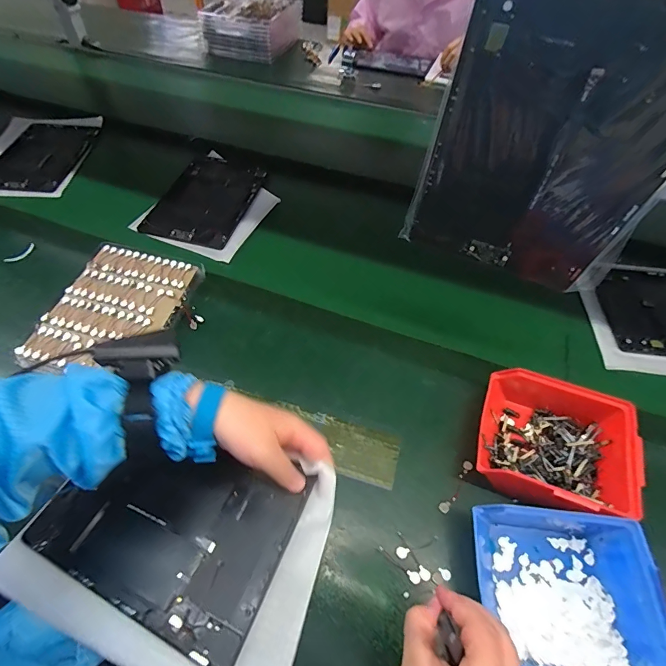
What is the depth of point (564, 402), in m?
0.380
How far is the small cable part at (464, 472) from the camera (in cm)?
41.7
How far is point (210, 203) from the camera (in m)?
0.692
